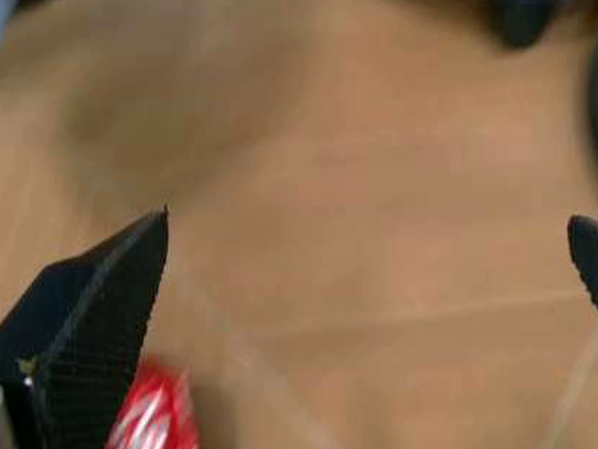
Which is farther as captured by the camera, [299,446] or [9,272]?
[9,272]

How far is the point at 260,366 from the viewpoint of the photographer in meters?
0.364

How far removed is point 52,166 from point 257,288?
0.264 meters

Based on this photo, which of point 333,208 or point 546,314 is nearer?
point 546,314

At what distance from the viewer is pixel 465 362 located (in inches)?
13.37

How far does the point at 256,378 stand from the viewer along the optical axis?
0.359 metres

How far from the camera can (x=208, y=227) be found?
0.435 m

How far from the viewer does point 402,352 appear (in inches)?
13.82

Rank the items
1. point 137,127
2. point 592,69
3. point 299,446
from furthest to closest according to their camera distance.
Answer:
point 137,127 → point 592,69 → point 299,446

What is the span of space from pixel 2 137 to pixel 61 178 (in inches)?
4.20

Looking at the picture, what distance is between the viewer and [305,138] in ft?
1.539

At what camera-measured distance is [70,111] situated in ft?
1.786

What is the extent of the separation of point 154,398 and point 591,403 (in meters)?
0.290

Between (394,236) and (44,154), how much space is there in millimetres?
380

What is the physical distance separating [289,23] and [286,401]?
35.2 cm

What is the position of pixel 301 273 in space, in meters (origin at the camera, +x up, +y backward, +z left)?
(-0.031, -0.396, -0.002)

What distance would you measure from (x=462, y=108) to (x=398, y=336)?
0.660ft

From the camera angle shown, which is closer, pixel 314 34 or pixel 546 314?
pixel 546 314

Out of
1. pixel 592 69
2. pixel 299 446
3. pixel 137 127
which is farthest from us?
pixel 137 127

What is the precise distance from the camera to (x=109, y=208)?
1.521 feet

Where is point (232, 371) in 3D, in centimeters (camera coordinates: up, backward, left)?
(-8.5, -36.5, 5.1)

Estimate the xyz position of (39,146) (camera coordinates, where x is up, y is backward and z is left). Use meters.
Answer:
(0.065, -0.522, 0.284)

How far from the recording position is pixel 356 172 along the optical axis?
43.9 centimetres
